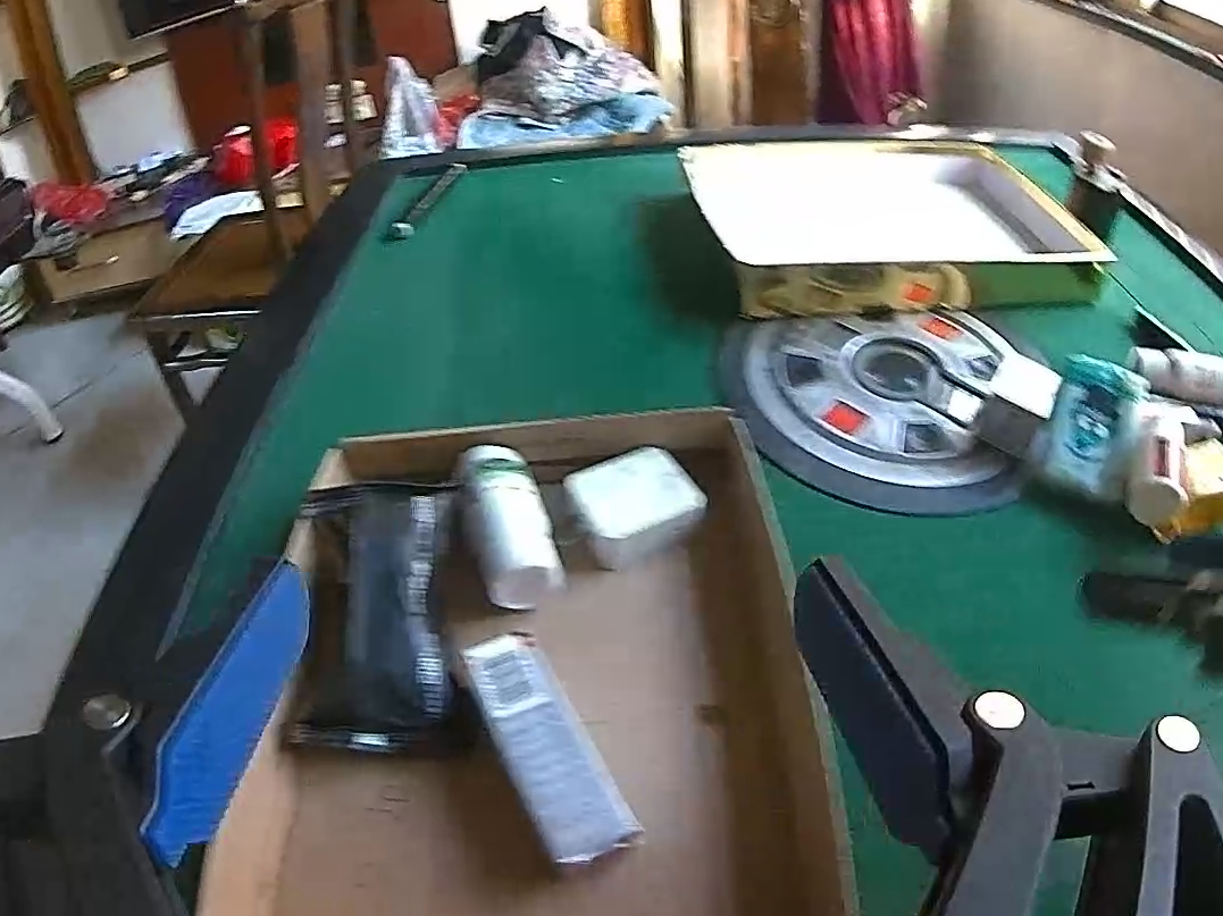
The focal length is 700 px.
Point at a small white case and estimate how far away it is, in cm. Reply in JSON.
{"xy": [633, 507], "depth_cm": 30.4}
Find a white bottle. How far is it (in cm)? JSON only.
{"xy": [511, 530], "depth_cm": 28.9}
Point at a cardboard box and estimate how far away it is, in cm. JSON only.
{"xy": [767, 519], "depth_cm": 27.2}
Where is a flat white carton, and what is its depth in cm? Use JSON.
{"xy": [551, 746], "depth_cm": 21.1}
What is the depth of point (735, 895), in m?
0.183
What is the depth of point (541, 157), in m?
0.731
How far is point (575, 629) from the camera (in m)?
0.281
